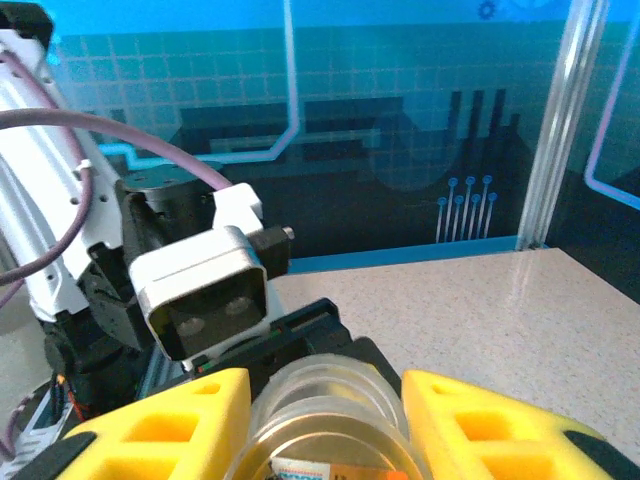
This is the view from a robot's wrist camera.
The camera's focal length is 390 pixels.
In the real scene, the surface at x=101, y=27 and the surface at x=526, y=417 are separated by 69.5 cm, point to point.
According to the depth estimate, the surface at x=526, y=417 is 6.6 cm from the camera.
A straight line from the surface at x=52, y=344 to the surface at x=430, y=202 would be 65.7 cm long.
